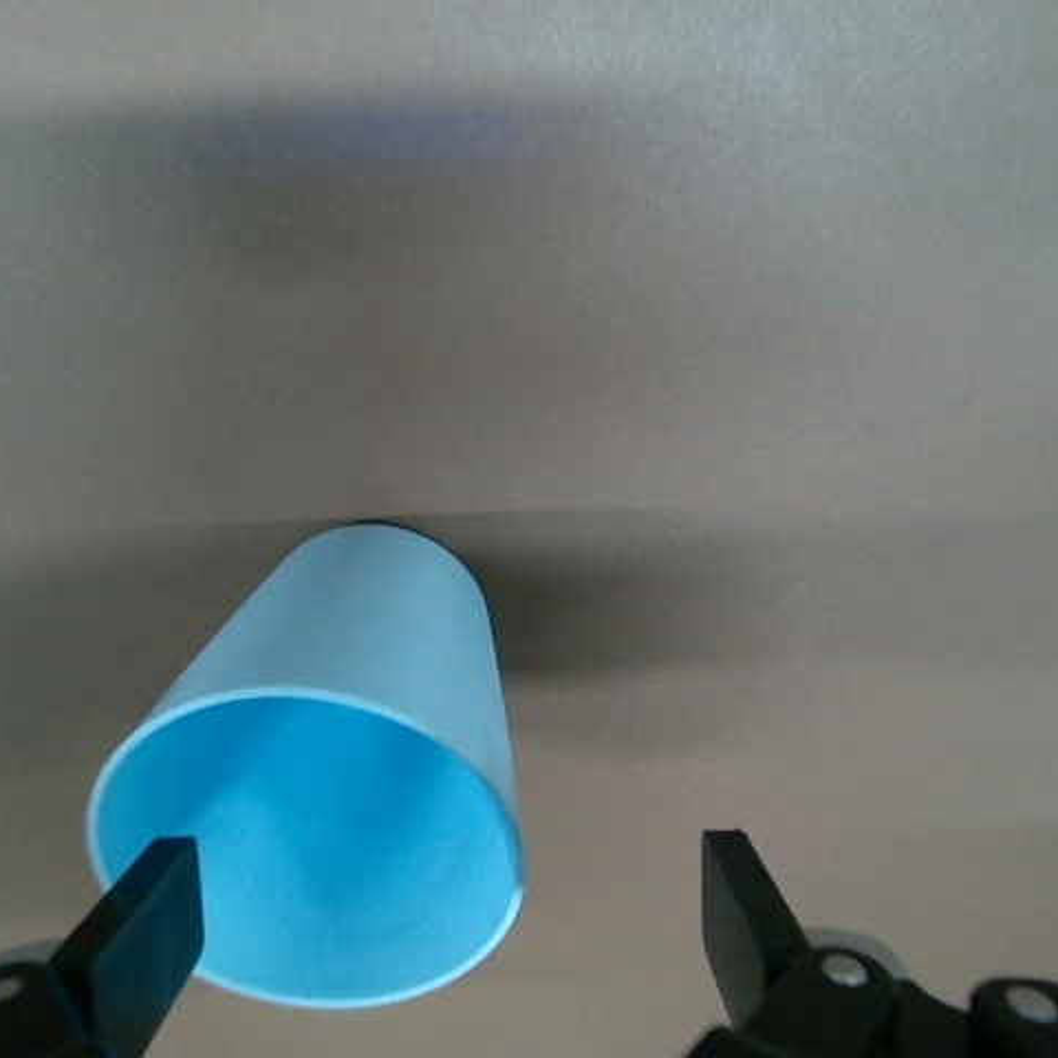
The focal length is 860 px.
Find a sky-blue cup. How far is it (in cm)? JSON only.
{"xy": [325, 748], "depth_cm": 21.4}
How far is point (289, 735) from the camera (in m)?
0.212
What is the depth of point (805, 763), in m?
0.238
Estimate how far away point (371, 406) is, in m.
0.196
